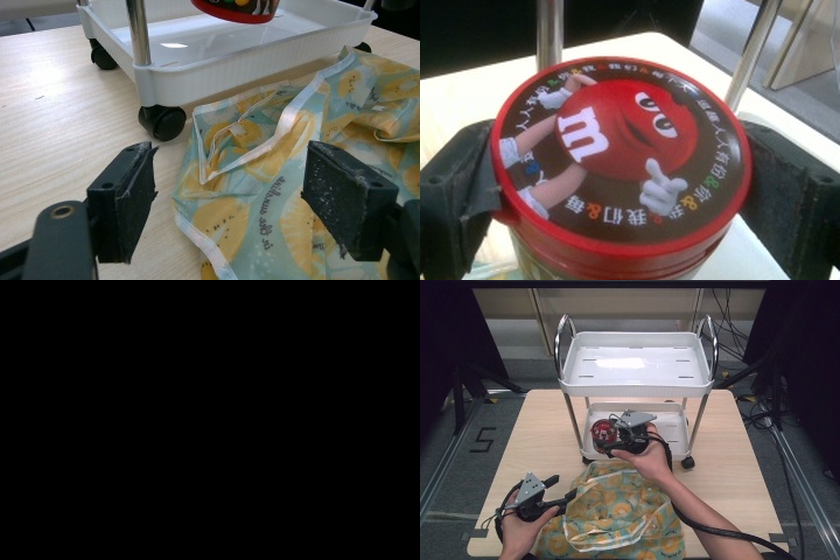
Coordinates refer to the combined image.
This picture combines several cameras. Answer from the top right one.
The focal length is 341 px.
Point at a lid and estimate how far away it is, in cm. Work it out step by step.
Location: (618, 141)
Opposite edges: (492, 141), (749, 176)
Span in pixels = √((749 - 492)² + (176 - 141)²) = 259 px
True span ≈ 5.9 cm
Depth = focal length × true span / span in pixels = 341 × 5.9 / 259 = 7.8 cm
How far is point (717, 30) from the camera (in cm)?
191.8
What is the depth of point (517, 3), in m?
0.937
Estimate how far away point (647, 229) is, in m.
0.067
